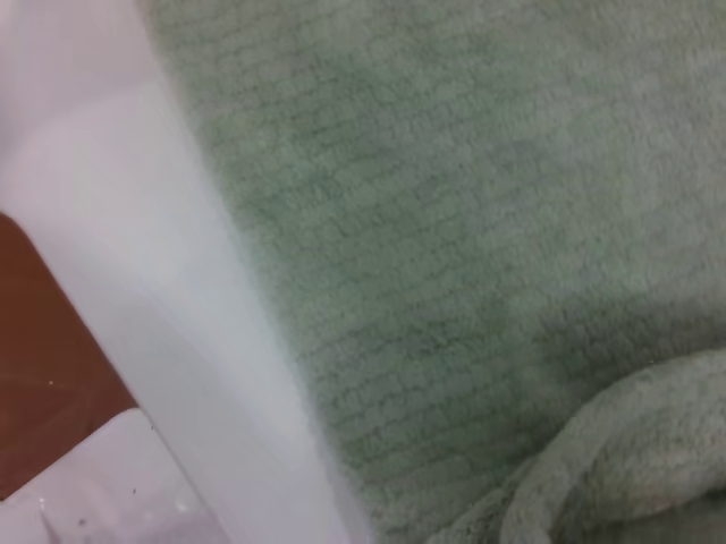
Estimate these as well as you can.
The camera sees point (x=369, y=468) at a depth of 23.5 cm.
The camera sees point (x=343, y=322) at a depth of 24.5 cm.
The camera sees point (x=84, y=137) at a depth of 26.3 cm.
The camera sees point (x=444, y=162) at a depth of 25.8 cm.
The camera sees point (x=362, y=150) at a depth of 25.8 cm.
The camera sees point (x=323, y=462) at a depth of 23.9 cm.
